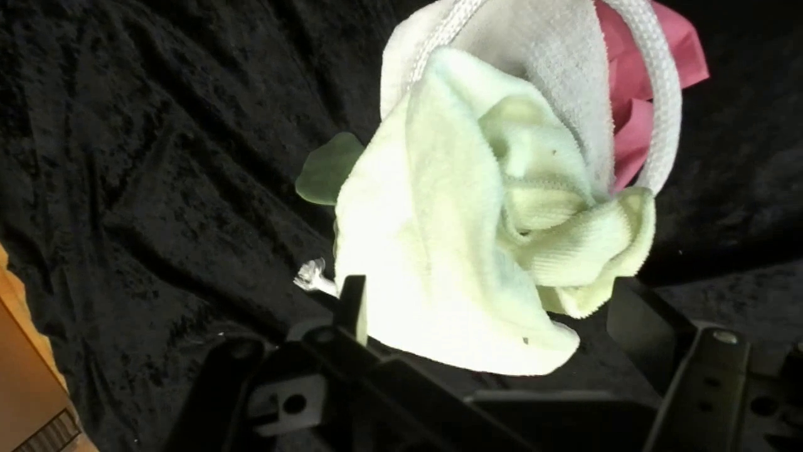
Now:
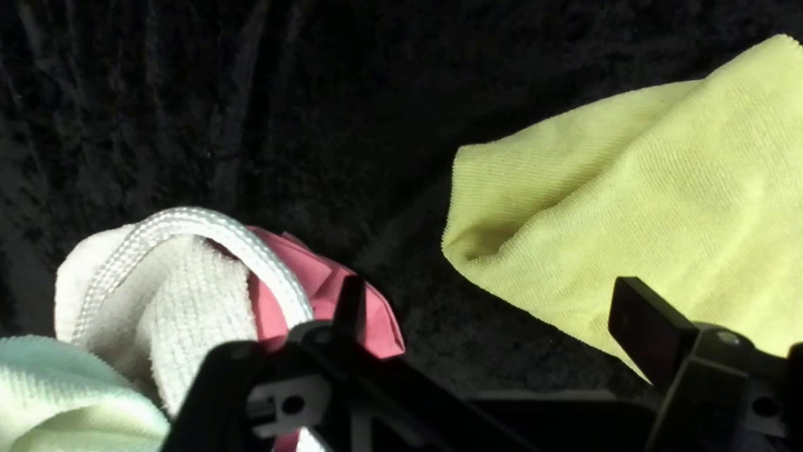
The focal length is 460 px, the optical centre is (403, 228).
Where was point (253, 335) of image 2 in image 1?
[606, 49]
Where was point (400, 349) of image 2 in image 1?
[706, 75]
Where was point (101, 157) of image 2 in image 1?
out of view
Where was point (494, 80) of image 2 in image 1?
out of view
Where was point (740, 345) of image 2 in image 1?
on the gripper
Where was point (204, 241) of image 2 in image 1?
out of view
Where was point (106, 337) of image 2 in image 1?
hidden
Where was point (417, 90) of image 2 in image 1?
out of view
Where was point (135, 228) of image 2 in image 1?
out of view
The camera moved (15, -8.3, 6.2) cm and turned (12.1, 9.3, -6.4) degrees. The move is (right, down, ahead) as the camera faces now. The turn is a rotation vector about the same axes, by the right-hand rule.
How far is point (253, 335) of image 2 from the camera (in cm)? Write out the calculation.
In image 1: (606, 49)
Lens distortion: small
Without the rotation = (606, 49) rotated by (-12.1, -9.3, 6.4) degrees = (526, 177)
Disparity in x = 526 − 253 = 273 px
Pixels from centre = 526 − 403 = 123 px
Depth = (focal length × move right − pixels from centre × move ahead) / disparity = (460 × 15 − 123 × 6.2) / 273 = (6900 − 762.6) / 273 = 6137.4 / 273 = 22.5 cm
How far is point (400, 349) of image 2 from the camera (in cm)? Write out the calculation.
In image 1: (706, 75)
Lens distortion: small
Without the rotation = (706, 75) rotated by (-12.1, -9.3, 6.4) degrees = (608, 212)
Disparity in x = 608 − 400 = 208 px
Pixels from centre = 608 − 403 = 205 px
Depth = (focal length × move right − pixels from centre × move ahead) / disparity = (460 × 15 − 205 × 6.2) / 208 = (6900 − 1271) / 208 = 5629 / 208 = 27.1 cm
